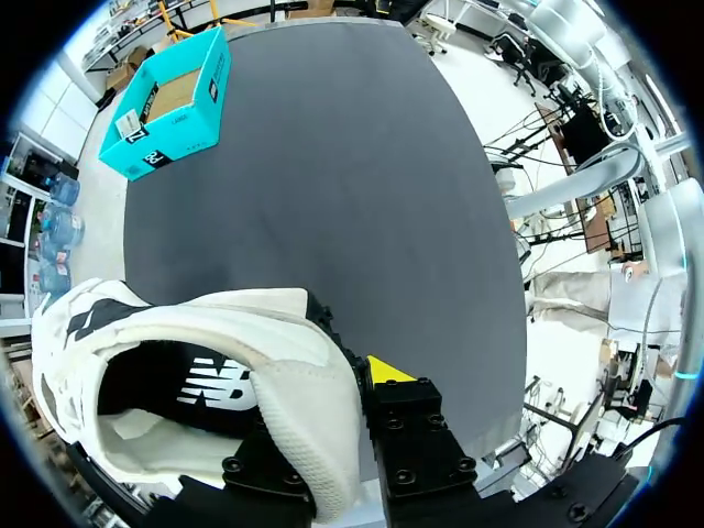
The surface at x=464, y=383 and the surface at x=541, y=332: which is further from the camera?
Answer:
the surface at x=541, y=332
What is the direct line distance between the surface at x=475, y=268 and the surface at x=464, y=383?
Answer:
about 27.2 cm
Say the depth of the surface at x=224, y=350.
Answer:
about 6.8 cm
How far off is the surface at x=231, y=251 from whoever took this picture?
Answer:
about 40.7 cm
Please report the distance between the lens and the surface at x=253, y=205.
Answer:
about 42.0 cm
The surface at x=421, y=149 is how far from the camera?
Answer:
about 48.1 cm
What's the depth to the surface at x=475, y=268?
Answer:
about 47.6 cm
